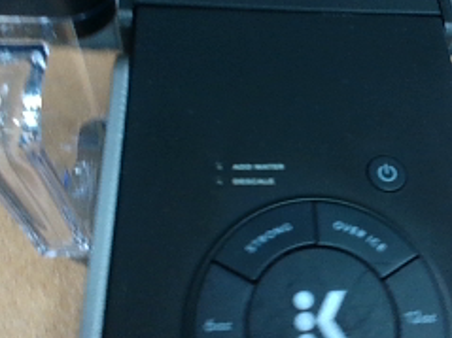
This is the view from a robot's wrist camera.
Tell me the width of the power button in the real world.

1.1 cm

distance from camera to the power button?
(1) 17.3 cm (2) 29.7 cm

(1) 17.3 cm

